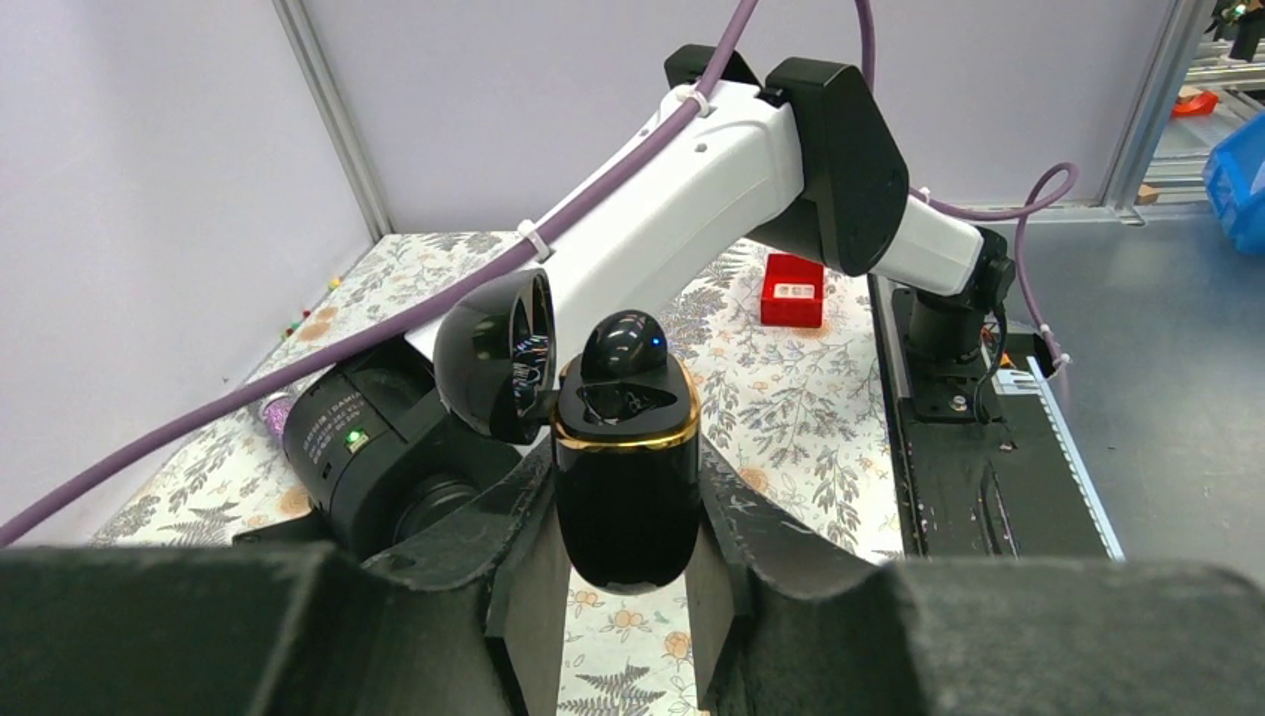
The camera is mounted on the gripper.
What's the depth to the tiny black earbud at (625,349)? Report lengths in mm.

Measured from the camera, the tiny black earbud at (625,349) is 102 millimeters away.

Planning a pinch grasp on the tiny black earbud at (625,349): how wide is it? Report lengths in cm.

Measured across, the tiny black earbud at (625,349) comes to 1.3 centimeters.

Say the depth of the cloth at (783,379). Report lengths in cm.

The camera sees the cloth at (783,379) at a depth of 62.8 centimeters.

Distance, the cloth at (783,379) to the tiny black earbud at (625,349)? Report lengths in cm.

Measured point to point, the cloth at (783,379) and the tiny black earbud at (625,349) are 54.7 centimeters apart.

